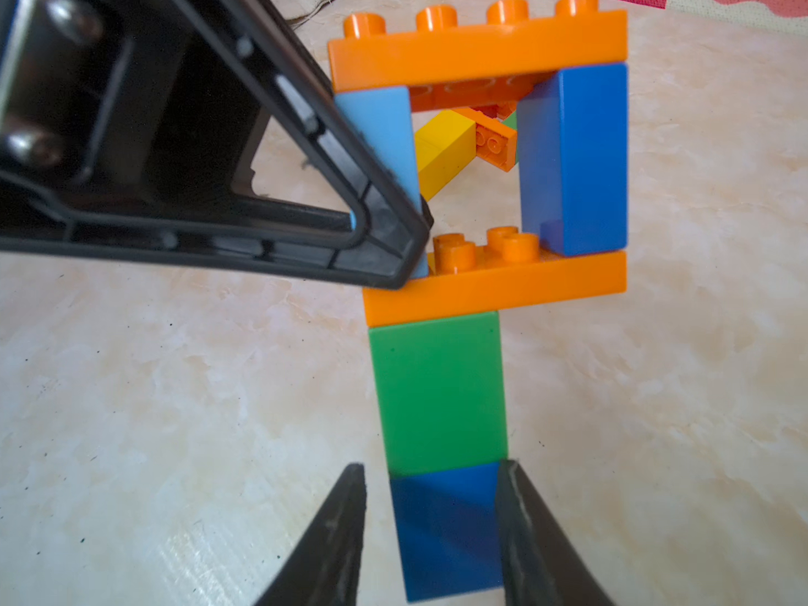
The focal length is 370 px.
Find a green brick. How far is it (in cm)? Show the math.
Position in the image: (436, 360)
Edges: (432, 320), (453, 468)
Apparent span = sqrt((453 - 432)**2 + (468 - 320)**2) = 149 px
Physical span ~ 3.5 cm
Distance from the camera = focal length * physical span / apparent span = 370 * 3.5 / 149 = 8.7 cm
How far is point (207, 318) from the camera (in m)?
0.26
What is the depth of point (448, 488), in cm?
8.9
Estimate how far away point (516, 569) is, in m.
0.08
